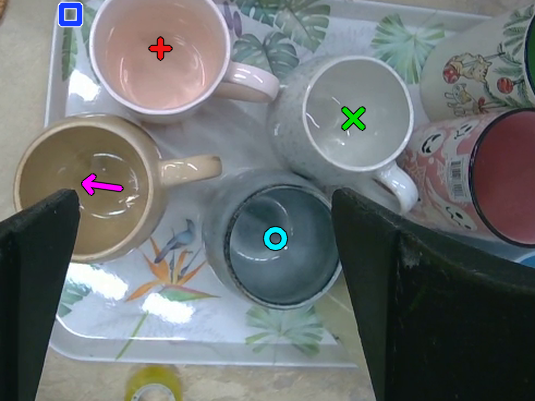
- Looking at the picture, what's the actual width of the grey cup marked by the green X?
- Close to 91mm.
